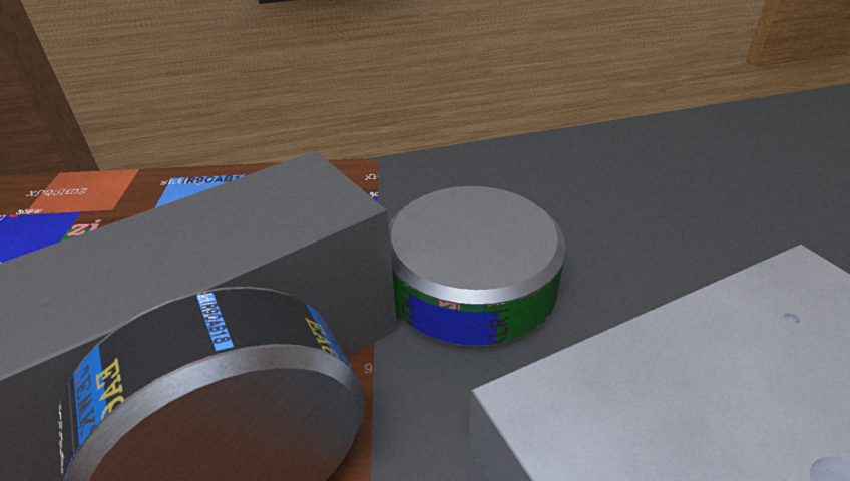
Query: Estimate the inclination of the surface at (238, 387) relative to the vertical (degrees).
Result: 0
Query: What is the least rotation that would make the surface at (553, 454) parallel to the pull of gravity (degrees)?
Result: 90
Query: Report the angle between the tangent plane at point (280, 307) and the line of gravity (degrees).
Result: 51
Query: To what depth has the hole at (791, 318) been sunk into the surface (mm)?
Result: 4
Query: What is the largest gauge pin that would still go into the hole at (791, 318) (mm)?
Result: 5
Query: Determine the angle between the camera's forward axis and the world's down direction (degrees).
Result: 51
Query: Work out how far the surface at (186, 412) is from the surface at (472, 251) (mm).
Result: 140
